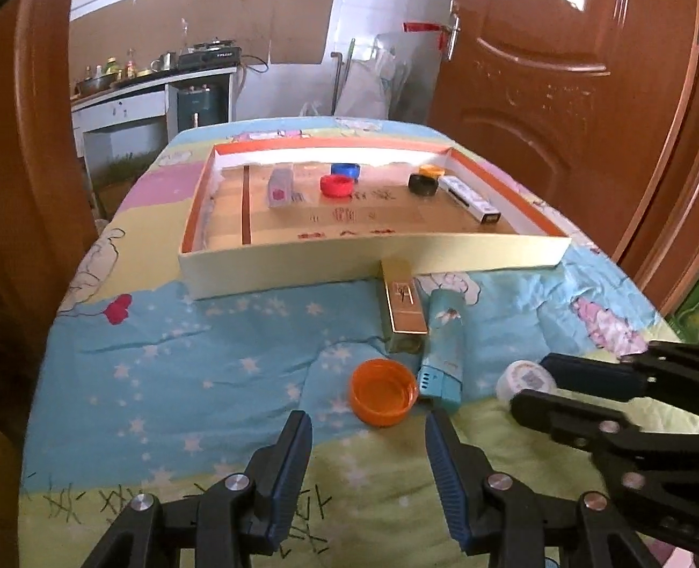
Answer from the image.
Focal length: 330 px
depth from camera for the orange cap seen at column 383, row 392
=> 0.141 meters
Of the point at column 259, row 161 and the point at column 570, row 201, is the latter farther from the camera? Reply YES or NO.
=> YES
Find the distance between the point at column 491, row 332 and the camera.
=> 0.186 meters
